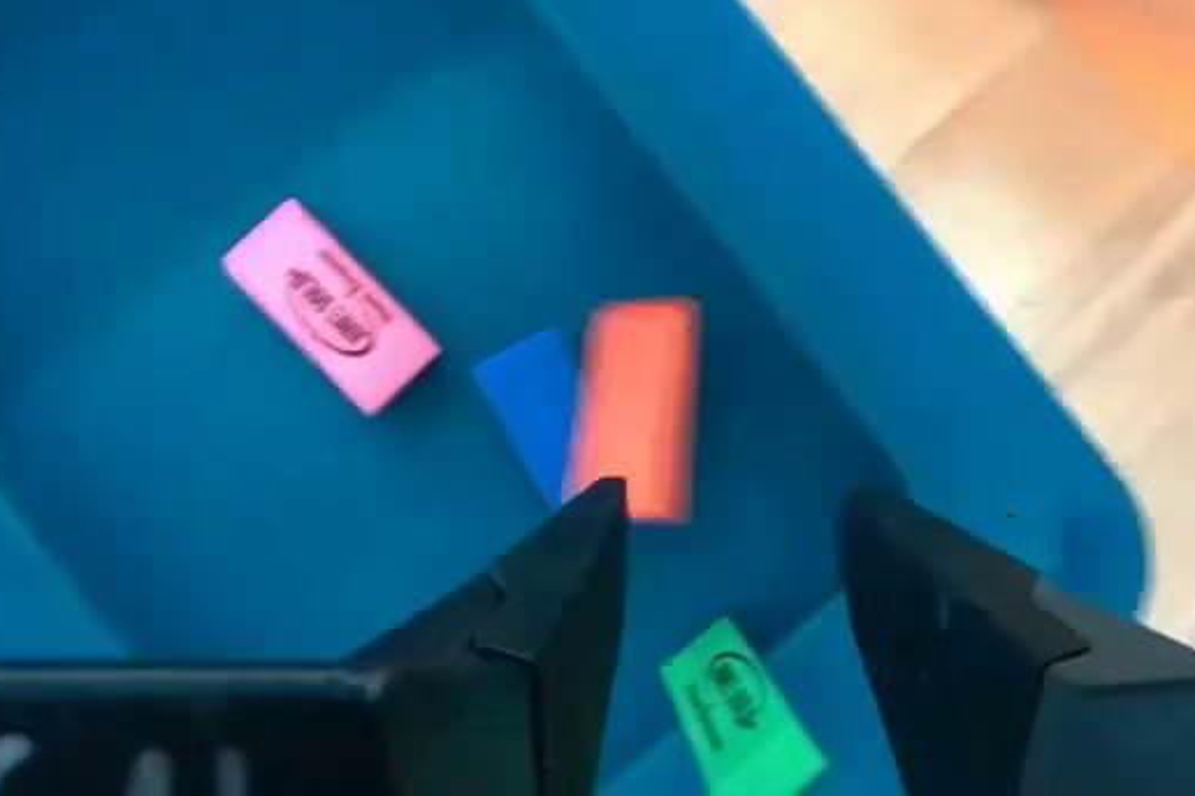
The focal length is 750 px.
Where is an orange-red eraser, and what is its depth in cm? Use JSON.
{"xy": [639, 370], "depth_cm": 15.7}
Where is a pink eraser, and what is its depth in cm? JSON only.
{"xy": [288, 263], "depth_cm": 16.5}
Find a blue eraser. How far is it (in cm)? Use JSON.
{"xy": [525, 377], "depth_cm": 16.9}
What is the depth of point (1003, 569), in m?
0.076
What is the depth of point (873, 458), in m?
0.180
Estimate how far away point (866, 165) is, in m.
0.113
